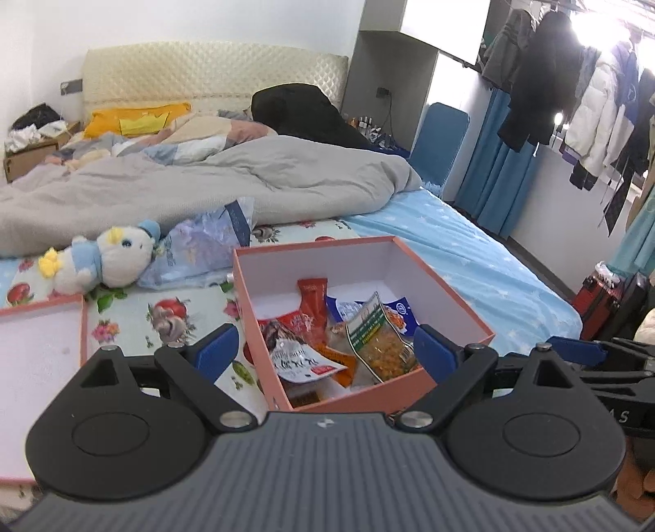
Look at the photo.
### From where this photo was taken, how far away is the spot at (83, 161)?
835 mm

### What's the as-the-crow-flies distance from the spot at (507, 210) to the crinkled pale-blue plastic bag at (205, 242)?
2401 mm

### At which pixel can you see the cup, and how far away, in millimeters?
can't see any cup

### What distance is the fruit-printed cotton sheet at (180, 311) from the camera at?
506 mm

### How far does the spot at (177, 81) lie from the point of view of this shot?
1512 mm

